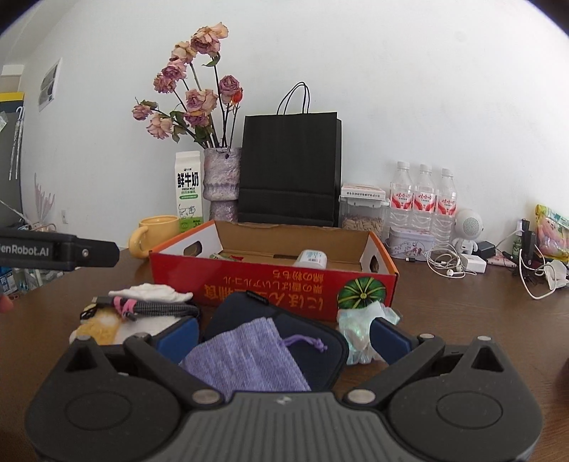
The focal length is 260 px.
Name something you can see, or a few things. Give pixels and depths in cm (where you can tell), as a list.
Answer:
- white cloth [149, 291]: 25.3 cm
- yellow-white plush [103, 325]: 19.0 cm
- purple drawstring bag [245, 359]: 20.0 cm
- seed jar [361, 210]: 59.3 cm
- white speaker [468, 227]: 55.9 cm
- pink tie [127, 306]

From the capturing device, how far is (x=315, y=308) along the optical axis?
32.1 centimetres

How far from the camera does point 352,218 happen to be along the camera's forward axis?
60.9cm

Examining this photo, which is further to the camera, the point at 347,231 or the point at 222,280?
the point at 347,231

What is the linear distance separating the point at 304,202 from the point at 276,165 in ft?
0.397

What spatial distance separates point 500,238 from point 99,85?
181.0 cm

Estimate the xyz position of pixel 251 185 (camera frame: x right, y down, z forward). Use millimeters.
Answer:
(-89, -187, 677)

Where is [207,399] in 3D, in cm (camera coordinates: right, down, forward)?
(-1.9, 3.4, 5.5)

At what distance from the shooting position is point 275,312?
23.8 cm

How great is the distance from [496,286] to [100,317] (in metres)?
0.660

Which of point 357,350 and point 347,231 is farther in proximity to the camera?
point 347,231

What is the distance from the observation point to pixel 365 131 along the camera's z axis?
25.16 inches

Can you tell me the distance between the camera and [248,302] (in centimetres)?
25.6

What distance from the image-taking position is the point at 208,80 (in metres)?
0.728

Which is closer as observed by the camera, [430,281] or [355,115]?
[430,281]

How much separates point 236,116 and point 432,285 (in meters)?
0.717

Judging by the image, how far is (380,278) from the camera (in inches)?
11.54

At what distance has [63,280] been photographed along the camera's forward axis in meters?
0.385
